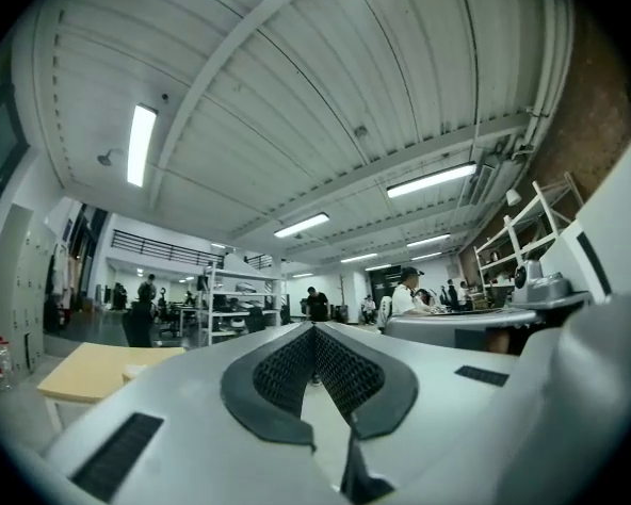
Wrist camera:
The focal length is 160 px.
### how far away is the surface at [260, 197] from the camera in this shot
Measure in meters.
Roughly 2.442 m from the viewpoint.

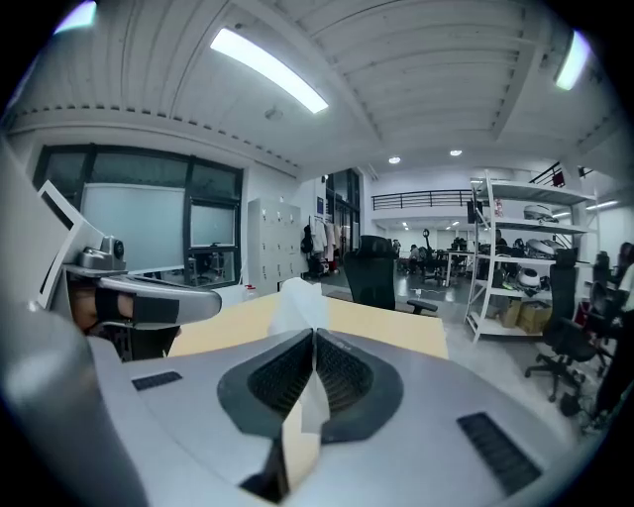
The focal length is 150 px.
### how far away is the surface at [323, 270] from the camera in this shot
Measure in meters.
Roughly 3.589 m from the viewpoint.

